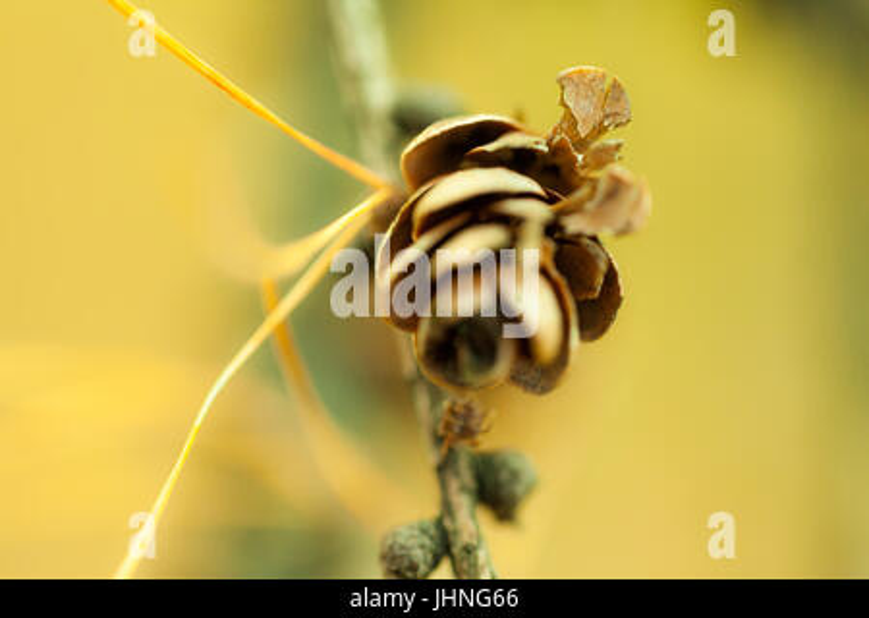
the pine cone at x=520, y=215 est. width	2 cm
